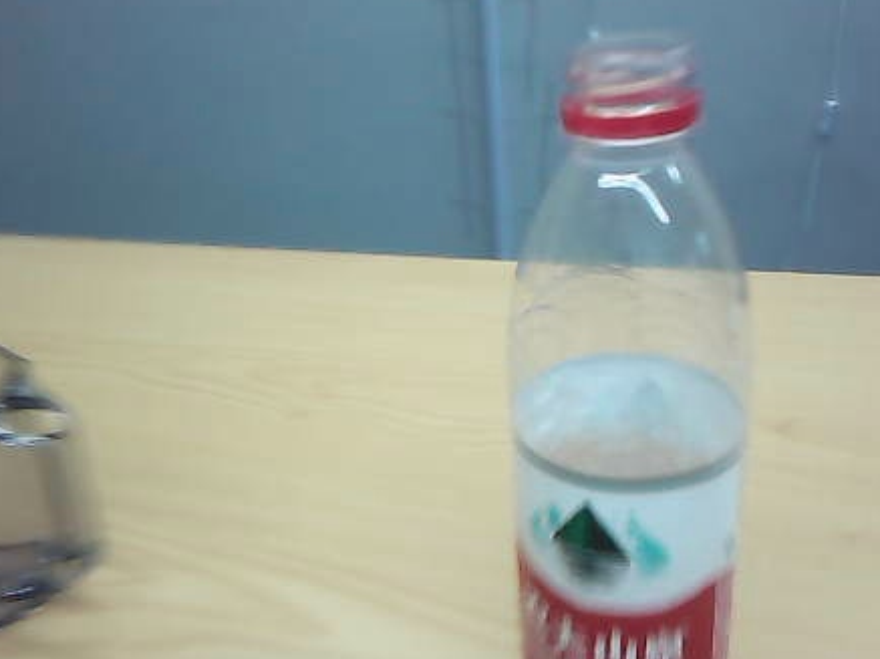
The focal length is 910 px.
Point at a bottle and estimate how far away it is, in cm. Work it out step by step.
Position in the image: (631, 321)
Opposite edges: (514, 427), (746, 427)
Span in pixels = 746 − 514 = 232 px
True span ≈ 5.9 cm
Distance from the camera = focal length × true span / span in pixels = 910 × 5.9 / 232 = 23.1 cm
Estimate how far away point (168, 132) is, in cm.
208.0
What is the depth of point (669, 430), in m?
0.222
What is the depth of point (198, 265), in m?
0.765
